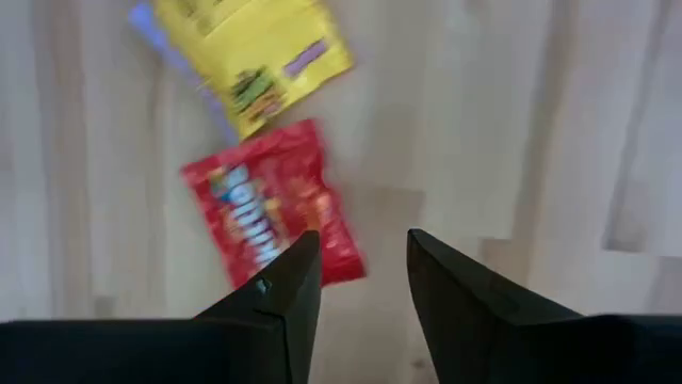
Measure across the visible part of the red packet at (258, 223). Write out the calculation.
True span ≈ 6.8 cm
Opposite edges: (213, 240), (338, 196)
Apparent span = √((338 - 213)² + (240 - 196)²) = 133 px
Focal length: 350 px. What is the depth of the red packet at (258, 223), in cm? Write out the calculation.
Depth = focal length · true span / apparent span = 350 · 6.8 / 133 = 17.9 cm
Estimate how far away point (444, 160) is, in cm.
16.5
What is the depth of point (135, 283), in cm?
19.2
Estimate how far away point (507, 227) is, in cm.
16.7
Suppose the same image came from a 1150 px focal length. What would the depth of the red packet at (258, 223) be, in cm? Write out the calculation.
Depth = focal length · true span / apparent span = 1150 · 6.8 / 133 = 58.8 cm
